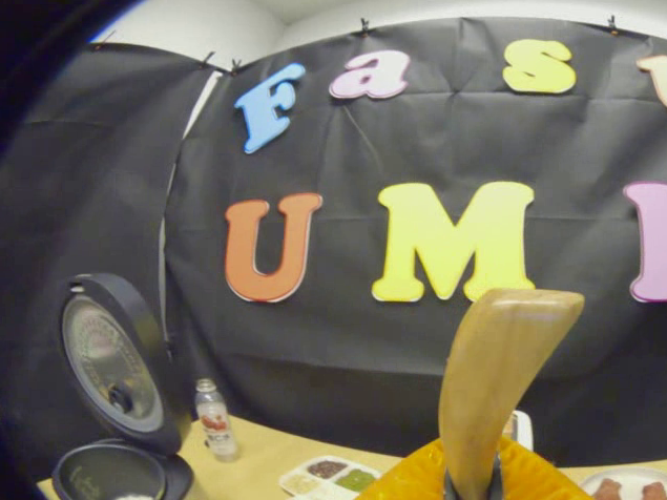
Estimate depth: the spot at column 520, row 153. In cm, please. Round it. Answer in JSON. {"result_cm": 70}
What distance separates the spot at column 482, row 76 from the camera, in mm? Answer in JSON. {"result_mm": 774}
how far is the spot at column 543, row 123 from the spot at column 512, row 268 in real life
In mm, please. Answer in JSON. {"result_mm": 440}
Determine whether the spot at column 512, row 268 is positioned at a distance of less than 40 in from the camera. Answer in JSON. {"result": true}
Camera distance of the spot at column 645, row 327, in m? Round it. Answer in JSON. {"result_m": 0.48}
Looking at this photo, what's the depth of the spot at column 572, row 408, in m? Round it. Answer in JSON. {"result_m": 0.52}
